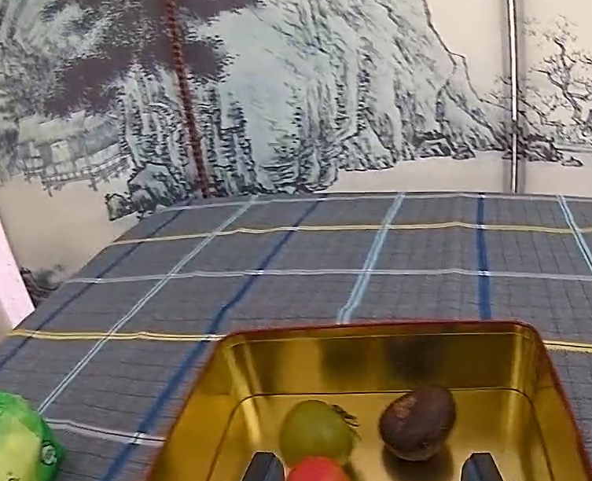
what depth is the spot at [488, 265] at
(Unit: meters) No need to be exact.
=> The depth is 0.41 meters.
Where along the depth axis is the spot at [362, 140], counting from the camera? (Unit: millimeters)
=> It's roughly 731 millimeters from the lens.
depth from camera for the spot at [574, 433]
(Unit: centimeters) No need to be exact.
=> The spot at [574, 433] sits about 16 centimeters away.
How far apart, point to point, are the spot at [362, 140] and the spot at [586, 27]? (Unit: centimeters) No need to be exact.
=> Looks like 39 centimeters.
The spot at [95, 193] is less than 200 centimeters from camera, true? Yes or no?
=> Yes.
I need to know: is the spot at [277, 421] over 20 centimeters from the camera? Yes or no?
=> Yes.
